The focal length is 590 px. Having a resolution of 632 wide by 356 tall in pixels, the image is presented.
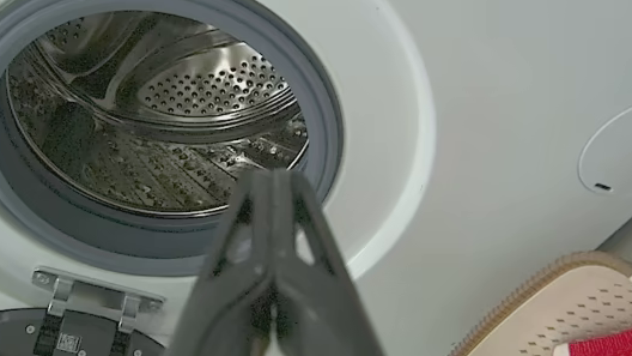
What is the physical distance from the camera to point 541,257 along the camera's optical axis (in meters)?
0.633

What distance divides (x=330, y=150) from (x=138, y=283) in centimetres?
27.2

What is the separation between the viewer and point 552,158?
1.785ft

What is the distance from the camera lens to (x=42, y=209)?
57.0 cm

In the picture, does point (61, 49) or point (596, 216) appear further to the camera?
point (61, 49)

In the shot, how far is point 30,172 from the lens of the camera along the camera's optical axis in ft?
1.875

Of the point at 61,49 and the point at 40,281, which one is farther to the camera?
the point at 61,49

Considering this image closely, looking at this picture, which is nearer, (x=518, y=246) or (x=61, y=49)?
(x=518, y=246)

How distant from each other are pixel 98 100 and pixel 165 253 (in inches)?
14.82

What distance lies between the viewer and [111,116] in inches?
35.50

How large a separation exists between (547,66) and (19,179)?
0.480 meters

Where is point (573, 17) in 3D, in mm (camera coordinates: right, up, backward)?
(189, 119, -451)

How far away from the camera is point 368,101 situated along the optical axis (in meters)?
0.503

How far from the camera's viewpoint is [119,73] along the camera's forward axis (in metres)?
0.871

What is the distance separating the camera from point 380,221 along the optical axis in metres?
0.593

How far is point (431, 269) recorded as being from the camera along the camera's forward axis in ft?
2.059

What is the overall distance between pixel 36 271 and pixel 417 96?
0.430 m

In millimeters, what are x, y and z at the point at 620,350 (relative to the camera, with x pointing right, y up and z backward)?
(261, -149, -537)

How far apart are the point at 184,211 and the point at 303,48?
29.4 centimetres

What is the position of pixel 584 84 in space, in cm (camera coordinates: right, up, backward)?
(21.4, 7.6, -49.3)

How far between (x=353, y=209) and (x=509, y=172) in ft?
0.478
